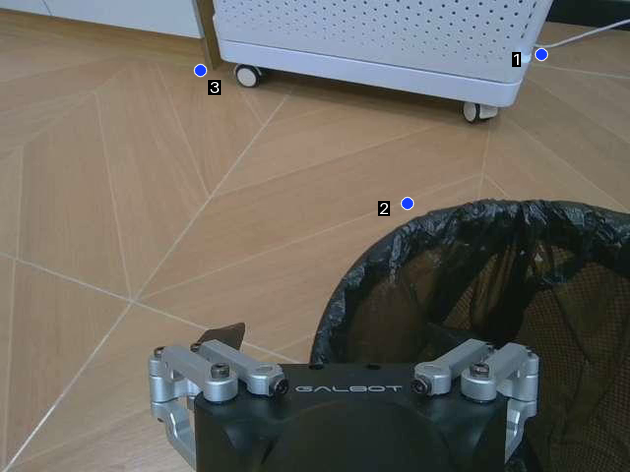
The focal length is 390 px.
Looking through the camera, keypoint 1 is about 882 mm away.
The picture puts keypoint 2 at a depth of 607 mm.
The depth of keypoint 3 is 878 mm.
